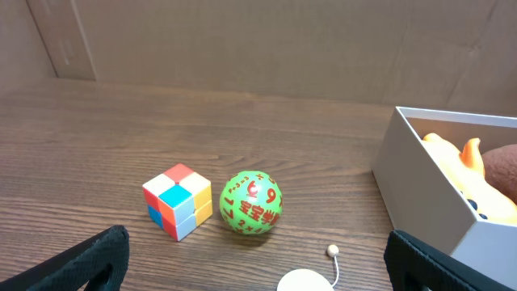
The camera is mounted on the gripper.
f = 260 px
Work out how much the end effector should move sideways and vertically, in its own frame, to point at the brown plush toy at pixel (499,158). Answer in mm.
278 mm right, 72 mm down.
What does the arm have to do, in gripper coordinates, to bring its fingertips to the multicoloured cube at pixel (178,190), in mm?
80 mm left, 82 mm down, 144 mm forward.
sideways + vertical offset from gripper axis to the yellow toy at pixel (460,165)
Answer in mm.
221 mm right, 71 mm down.
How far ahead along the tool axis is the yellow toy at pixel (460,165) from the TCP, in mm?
176 mm.
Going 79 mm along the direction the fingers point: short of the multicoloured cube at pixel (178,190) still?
Yes.
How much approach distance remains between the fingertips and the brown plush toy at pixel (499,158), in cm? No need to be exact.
19 cm.
